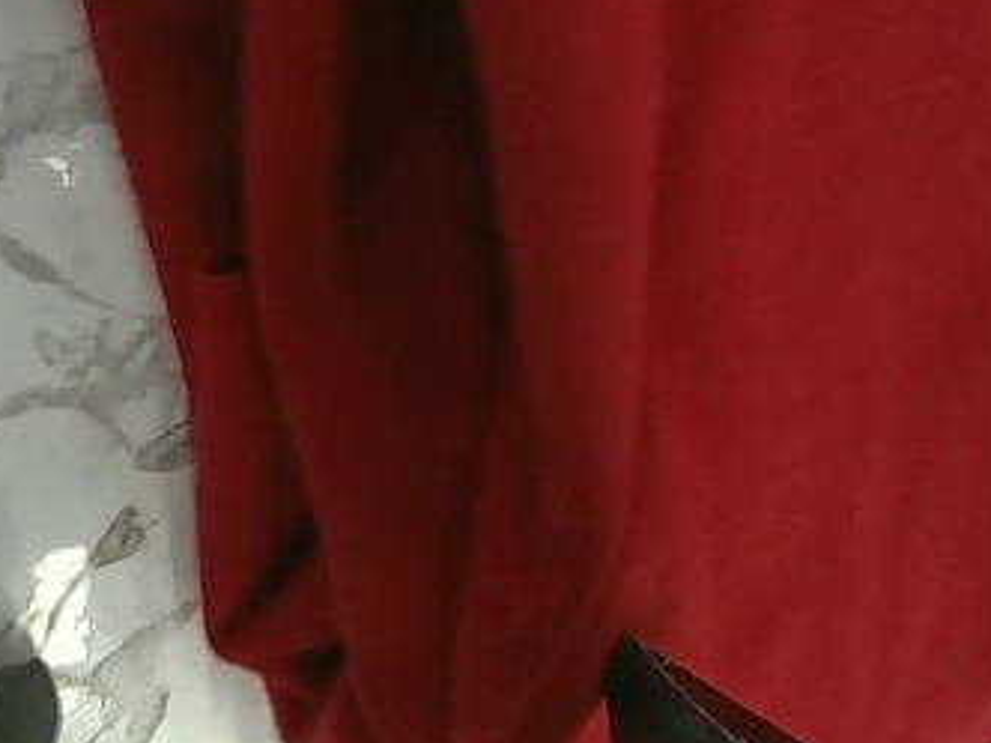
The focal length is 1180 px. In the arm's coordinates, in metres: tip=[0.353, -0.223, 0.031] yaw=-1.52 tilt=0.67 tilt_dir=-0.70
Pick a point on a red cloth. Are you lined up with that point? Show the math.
Red cloth: at (708, 237)
Going straight down, the gripper lands at: (316, 685)
Error right in the image: about 0.051 m
Error up in the image: about 0.053 m
Image right, in the arm's axes = (cos(yaw), sin(yaw)) = (cos(-1.52), sin(-1.52)) = (0.051, -0.999)
Image up, in the arm's axes = (-sin(yaw), cos(yaw)) = (0.999, 0.051)
Move = error right * image right + error up * image up = 0.051 * (0.051, -0.999) + 0.053 * (0.999, 0.051) = (0.056, -0.048) m
Goal = tip + move = (0.353, -0.223) + (0.056, -0.048) = (0.409, -0.271) m
Length of the move = sqrt(0.056^2 + (-0.048)^2) = 0.074 m
Lined up (within 0.02 m)? 0.074 >= 0.02, so no
